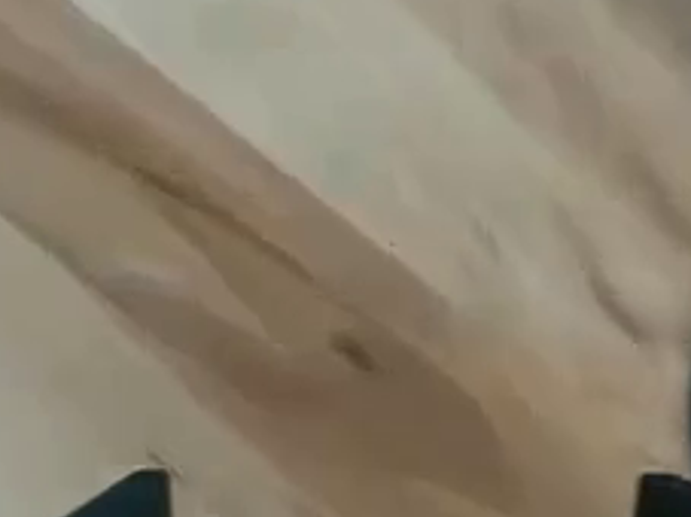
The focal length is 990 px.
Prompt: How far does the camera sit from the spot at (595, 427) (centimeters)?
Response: About 23.1 cm

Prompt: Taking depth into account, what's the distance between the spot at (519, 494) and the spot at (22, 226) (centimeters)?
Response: About 12.7 cm

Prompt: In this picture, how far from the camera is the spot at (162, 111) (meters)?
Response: About 0.229 m

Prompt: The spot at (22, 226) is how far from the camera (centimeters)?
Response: About 21.9 cm

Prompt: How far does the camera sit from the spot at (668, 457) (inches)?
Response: About 9.2 in

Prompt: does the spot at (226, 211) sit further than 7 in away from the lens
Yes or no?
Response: Yes

